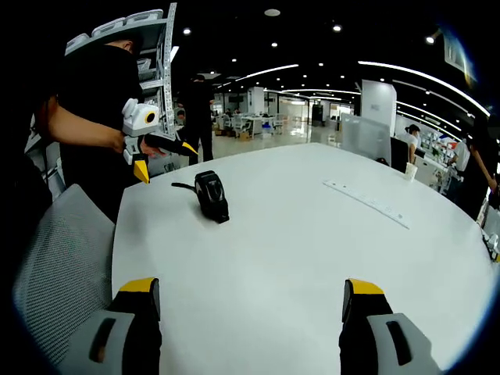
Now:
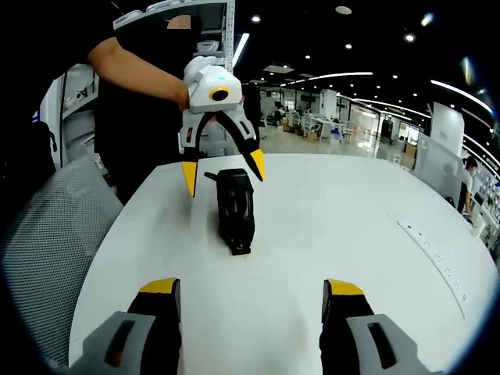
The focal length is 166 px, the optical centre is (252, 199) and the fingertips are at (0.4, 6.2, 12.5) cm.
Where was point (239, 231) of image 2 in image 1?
[218, 208]
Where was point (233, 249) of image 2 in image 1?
[219, 220]
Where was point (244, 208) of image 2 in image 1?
[219, 192]
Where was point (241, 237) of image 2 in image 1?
[221, 211]
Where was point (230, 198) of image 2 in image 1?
[212, 186]
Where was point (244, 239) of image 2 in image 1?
[223, 212]
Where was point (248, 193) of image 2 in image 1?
[219, 183]
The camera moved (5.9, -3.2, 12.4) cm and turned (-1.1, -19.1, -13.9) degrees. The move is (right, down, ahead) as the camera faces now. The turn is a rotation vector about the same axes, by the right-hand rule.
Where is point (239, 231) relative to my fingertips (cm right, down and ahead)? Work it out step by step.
Match in image 1: (218, 208)
Lens distortion: small
Corrected for the turn = (218, 208) rotated by (1.1, 19.1, 13.9) degrees = (273, 203)
Disparity in x = 273 − 239 = 34 px
Pixels from centre = 273 − 252 = 21 px
Depth = (focal length × move right − pixels from centre × move ahead) ÷ disparity = (166 × 5.9 − 21 × 12.4) ÷ 34 = (979.4 − 260.4) ÷ 34 = 719 ÷ 34 = 21.1 cm
Right of the camera = (x − centre x) × depth ÷ focal length = (239 − 252) × 21.1 ÷ 166 = -1.7 cm
Down from the camera = (y − centre y) × depth ÷ focal length = (231 − 199) × 21.1 ÷ 166 = 4.1 cm
Offset = (right, down, depth) − fingertips = (-1.7, 4.1, 21.1) − (0.4, 6.2, 12.5) = (-2.1, -2.1, 8.6) cm
Would closing now pinch that exact spot? no
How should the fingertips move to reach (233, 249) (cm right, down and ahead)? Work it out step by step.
Match in image 1: (219, 220)
Lens distortion: small
Corrected for the turn = (219, 220) rotated by (1.1, 19.1, 13.9) degrees = (271, 215)
Disparity in x = 271 − 233 = 38 px
Pixels from centre = 271 − 252 = 19 px
Depth = (focal length × move right − pixels from centre × move ahead) ÷ disparity = (166 × 5.9 − 19 × 12.4) ÷ 38 = (979.4 − 235.6) ÷ 38 = 743.8 ÷ 38 = 19.6 cm
Right of the camera ≈ -2.2 cm
Down from the camera ≈ 6.2 cm
Offset = (right, down, depth) − fingertips = (-2.2, 6.2, 19.6) − (0.4, 6.2, 12.5) = (-2.6, 0.0, 7.1) cm
Would closing now pinch that exact spot? no
